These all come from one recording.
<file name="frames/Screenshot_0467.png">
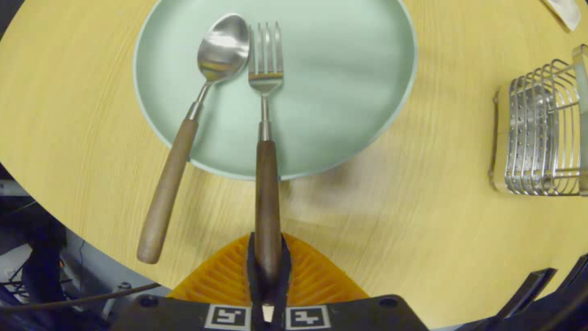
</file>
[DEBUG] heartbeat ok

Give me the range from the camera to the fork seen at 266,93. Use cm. 16.2
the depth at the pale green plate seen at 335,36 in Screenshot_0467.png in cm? 16.5
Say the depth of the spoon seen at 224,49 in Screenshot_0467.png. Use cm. 16.0
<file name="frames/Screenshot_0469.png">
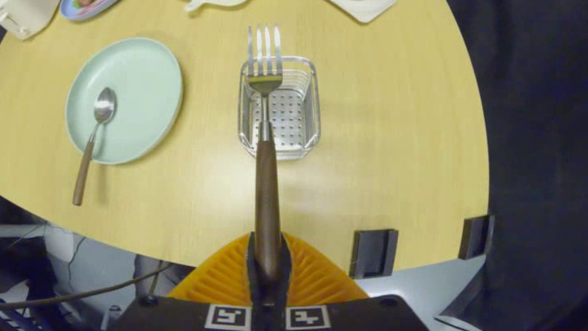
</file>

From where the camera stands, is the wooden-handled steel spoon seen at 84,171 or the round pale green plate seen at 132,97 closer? wooden-handled steel spoon
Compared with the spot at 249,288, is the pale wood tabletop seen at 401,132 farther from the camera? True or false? true
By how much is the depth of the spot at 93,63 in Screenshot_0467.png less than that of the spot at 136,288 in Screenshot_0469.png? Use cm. 31.0
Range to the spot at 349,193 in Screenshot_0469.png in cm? 31.5
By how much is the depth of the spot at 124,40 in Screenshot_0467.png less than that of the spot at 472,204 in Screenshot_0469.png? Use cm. 14.4
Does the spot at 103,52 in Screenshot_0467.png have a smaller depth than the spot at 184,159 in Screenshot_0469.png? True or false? true
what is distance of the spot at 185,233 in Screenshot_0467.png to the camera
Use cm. 17.5
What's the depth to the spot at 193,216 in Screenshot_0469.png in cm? 30.0
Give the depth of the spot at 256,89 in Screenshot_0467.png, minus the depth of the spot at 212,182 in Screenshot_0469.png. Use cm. -14.4
